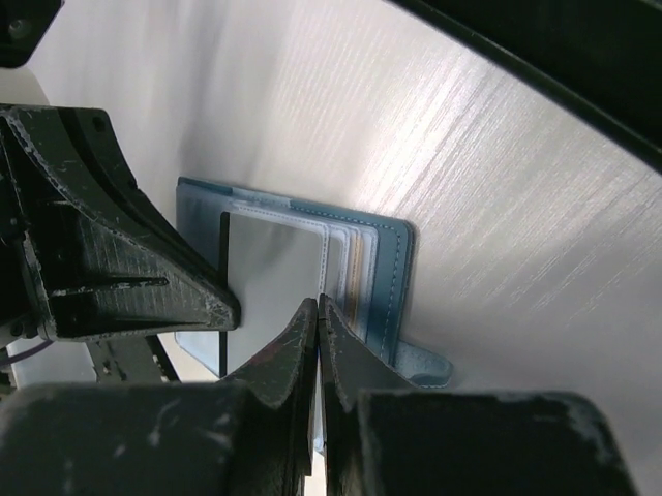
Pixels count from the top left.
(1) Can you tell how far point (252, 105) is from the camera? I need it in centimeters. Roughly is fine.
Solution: It's about 18 centimeters away.
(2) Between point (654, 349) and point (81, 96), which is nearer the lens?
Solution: Point (654, 349), by the look of it.
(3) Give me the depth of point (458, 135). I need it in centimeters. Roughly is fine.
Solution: Around 12 centimeters.
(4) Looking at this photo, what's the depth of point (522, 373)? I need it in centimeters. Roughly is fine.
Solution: Close to 11 centimeters.
